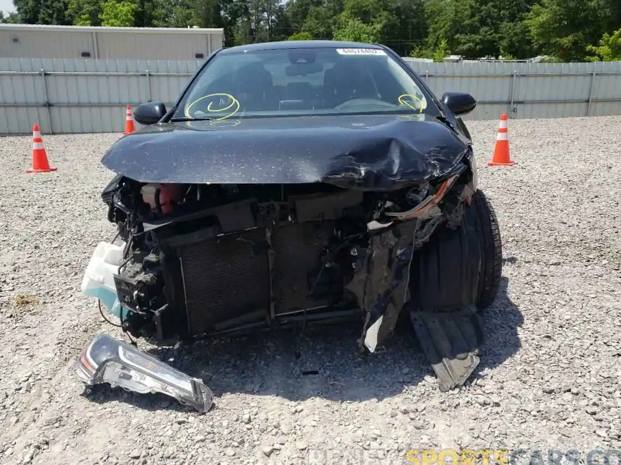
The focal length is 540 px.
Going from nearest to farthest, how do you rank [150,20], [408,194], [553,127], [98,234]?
[408,194] < [98,234] < [553,127] < [150,20]

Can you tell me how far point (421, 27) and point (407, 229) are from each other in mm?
79099

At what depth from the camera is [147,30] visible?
794 inches

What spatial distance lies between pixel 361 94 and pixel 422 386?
176cm

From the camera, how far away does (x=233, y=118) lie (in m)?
3.06

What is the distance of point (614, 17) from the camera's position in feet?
92.3

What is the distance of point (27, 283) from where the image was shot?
13.1 feet

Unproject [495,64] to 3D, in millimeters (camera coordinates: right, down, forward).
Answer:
(5026, -4574, 14669)

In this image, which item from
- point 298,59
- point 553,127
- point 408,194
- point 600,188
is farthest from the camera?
point 553,127

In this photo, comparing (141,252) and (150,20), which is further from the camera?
(150,20)

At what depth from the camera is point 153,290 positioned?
2546 millimetres

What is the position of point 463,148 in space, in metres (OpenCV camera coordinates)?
(0.69, -0.38, 2.46)

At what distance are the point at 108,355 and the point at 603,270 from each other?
3439mm

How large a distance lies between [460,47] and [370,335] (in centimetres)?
5279

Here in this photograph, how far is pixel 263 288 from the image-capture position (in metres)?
2.65

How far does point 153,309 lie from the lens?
2567 millimetres

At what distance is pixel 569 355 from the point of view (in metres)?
2.80

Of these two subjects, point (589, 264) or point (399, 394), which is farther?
point (589, 264)

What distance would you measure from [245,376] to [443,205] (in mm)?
1282

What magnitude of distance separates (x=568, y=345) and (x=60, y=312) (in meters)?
3.05

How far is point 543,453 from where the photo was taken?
2.10 m

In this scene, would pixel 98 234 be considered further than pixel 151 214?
Yes

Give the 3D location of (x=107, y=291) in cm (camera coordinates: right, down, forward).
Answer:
(-110, 32, 296)
